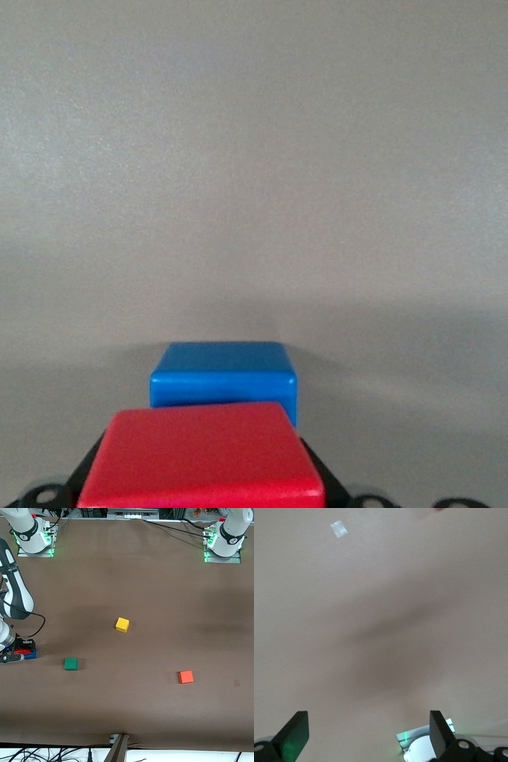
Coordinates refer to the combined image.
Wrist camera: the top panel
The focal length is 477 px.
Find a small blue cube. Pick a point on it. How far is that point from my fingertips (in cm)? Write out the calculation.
Where the fingertips would meet: pixel (211, 455), depth ≈ 16.4 cm
Small blue cube: pixel (224, 381), depth ≈ 15.9 cm
Ahead = object depth - fingertip depth = 15.9 - 16.4 = -0.5 cm
Right of the fingertips ≈ 0.5 cm
Down from the fingertips ≈ -2.7 cm
Distance = √(ahead² + right² + down²) = √((-0.5)² + 0.5² + (-2.7)²) = 2.8 cm
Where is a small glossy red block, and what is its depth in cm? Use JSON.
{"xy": [200, 490], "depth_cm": 10.1}
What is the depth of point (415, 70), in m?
0.195
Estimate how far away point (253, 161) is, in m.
0.200
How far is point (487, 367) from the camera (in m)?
0.208
